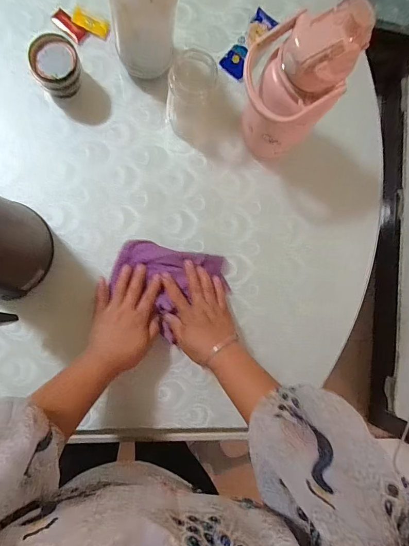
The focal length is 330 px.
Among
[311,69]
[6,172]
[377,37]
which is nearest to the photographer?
[311,69]

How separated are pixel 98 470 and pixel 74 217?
1.239 feet

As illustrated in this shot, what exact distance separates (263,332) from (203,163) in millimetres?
295

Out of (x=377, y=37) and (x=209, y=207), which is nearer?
(x=209, y=207)

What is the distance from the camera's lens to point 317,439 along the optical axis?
0.352 meters

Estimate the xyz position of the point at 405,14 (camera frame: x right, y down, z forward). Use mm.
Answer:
(662, -851, 1192)

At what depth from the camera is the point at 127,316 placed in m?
0.477

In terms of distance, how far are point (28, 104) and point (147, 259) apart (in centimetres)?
31.0

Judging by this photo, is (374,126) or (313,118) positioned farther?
(374,126)

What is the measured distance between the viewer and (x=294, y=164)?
22.17 inches

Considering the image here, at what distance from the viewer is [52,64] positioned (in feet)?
1.564

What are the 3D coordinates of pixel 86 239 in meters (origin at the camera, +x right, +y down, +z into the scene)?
(-0.190, -0.052, 0.525)

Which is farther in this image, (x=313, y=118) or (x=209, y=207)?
(x=209, y=207)

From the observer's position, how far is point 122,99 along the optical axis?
21.45 inches

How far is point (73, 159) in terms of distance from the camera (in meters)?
0.531

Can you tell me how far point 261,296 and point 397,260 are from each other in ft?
3.237

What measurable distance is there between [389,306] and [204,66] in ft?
3.854

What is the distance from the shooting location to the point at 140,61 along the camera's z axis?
1.585 ft

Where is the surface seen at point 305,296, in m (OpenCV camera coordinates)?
(0.172, 0.042, 0.578)

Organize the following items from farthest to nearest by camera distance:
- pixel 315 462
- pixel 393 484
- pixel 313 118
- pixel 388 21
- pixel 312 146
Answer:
pixel 388 21 > pixel 312 146 > pixel 313 118 > pixel 315 462 > pixel 393 484

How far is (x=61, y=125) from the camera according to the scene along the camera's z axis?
1.748 ft

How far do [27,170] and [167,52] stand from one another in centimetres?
27.4

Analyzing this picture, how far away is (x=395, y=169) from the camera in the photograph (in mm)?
1354
